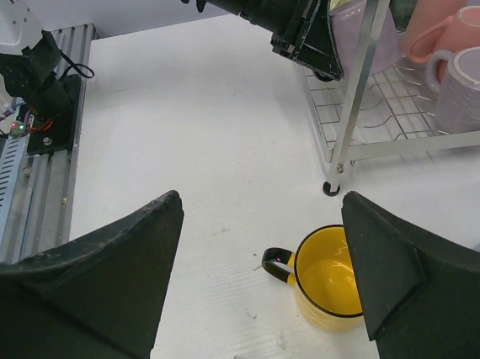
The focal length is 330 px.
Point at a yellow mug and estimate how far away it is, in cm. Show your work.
Location: (323, 281)
Edges: (302, 242), (321, 328)
Span in pixels = sqrt((321 - 302)**2 + (328 - 242)**2) = 88 px
Real span ~ 9.2 cm
Distance from the camera = focal length * real span / span in pixels = 330 * 9.2 / 88 = 34.5 cm
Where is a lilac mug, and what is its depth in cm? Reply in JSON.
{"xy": [345, 18], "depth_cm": 39.3}
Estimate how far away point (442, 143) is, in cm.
42.4
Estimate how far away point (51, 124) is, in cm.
55.9
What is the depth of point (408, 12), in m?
0.565
